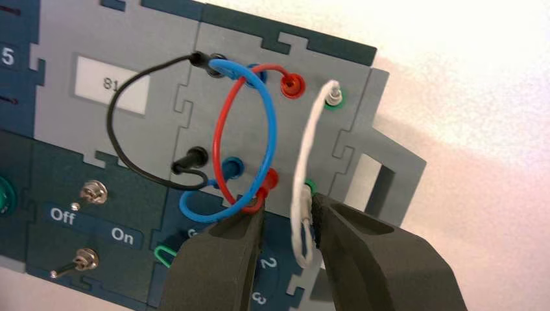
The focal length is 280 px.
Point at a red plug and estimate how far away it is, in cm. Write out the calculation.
Position in the image: (292, 83)
Endpoints: (280, 86), (305, 86)
Size in pixels = 305 - 280 = 25 px
True size ~ 1.4 cm
Depth = focal length * true size / size in pixels = 280 * 1.4 / 25 = 15.7 cm
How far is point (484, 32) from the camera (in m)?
0.212
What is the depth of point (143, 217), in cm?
19.0
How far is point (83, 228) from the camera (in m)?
0.199
